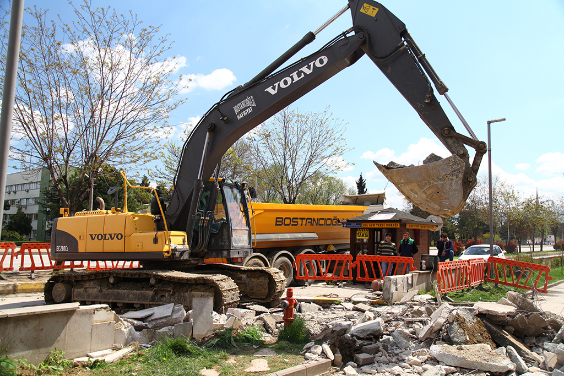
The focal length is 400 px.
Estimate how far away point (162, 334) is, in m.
6.078
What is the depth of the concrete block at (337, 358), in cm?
566.0
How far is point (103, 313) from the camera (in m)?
5.625
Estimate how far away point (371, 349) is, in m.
5.828
